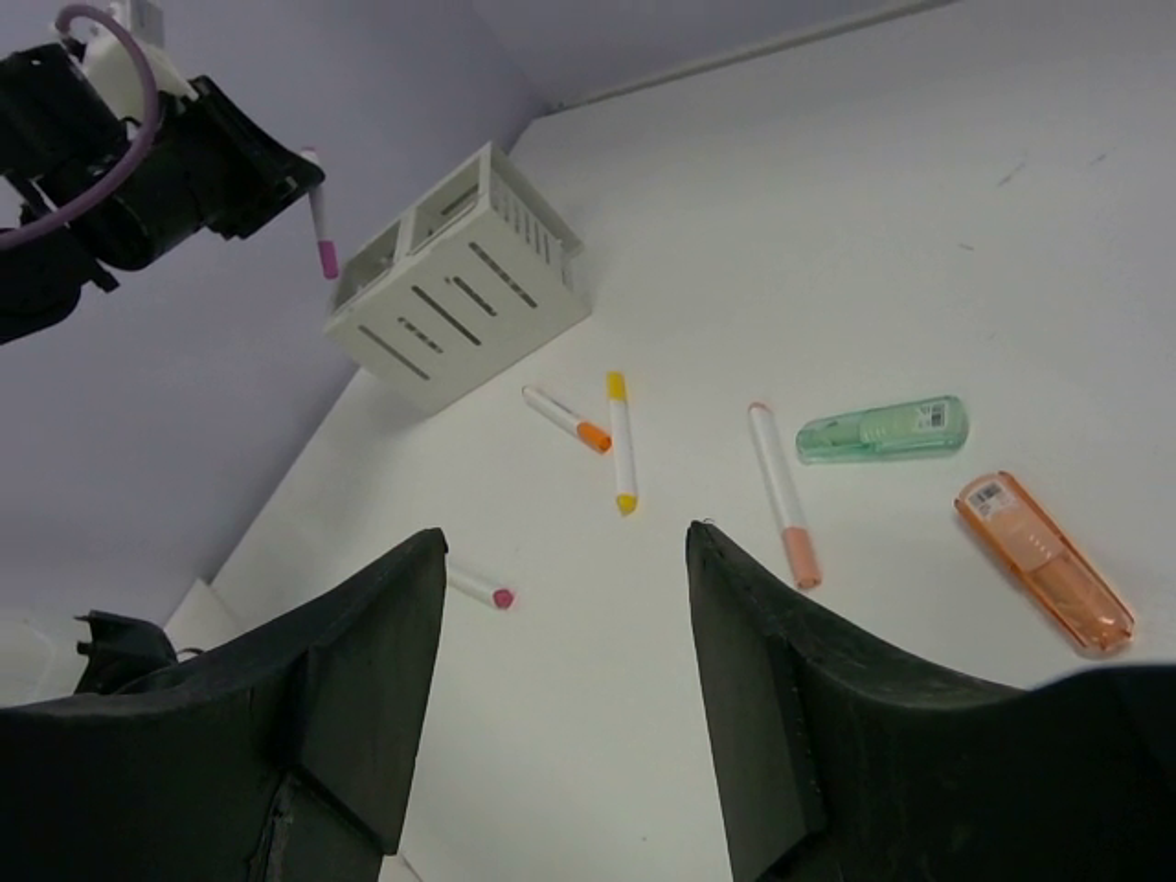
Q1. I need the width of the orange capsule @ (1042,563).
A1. 2.6 cm

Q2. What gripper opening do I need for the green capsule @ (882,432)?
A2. 2.6 cm

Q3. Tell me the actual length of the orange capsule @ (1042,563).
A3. 8.4 cm

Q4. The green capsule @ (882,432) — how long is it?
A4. 8.6 cm

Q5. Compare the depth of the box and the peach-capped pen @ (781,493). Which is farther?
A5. the box

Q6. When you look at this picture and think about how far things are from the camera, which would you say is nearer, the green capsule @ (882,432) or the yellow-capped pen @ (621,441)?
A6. the green capsule

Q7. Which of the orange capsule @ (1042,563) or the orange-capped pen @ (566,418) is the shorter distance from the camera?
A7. the orange capsule

